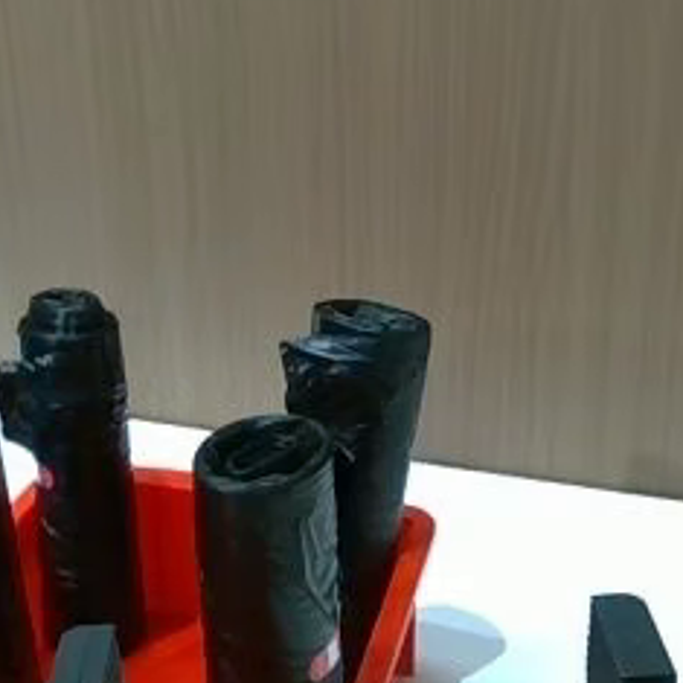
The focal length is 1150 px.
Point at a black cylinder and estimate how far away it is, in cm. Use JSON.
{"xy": [260, 472], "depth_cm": 33.9}
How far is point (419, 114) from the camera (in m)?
0.592
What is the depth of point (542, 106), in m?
0.571
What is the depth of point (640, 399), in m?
0.609
